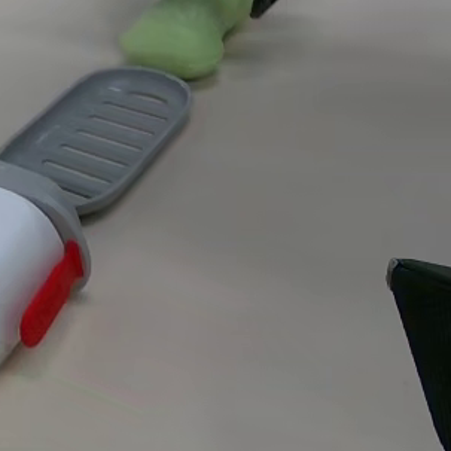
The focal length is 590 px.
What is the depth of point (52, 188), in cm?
17.4
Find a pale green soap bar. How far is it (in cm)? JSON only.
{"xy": [179, 34], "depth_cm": 26.9}
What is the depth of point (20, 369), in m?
0.170
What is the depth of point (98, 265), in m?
0.198
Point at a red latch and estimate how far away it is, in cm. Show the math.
Pixel: (67, 273)
Edges: (23, 342), (80, 251)
Apparent size = sqrt((80 - 23)^2 + (342 - 251)^2) = 107 px
Real size: about 3.1 cm
Distance = focal length * real size / apparent size = 590 * 3.1 / 107 = 17.1 cm
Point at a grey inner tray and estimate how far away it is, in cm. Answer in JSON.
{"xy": [97, 139], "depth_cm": 24.2}
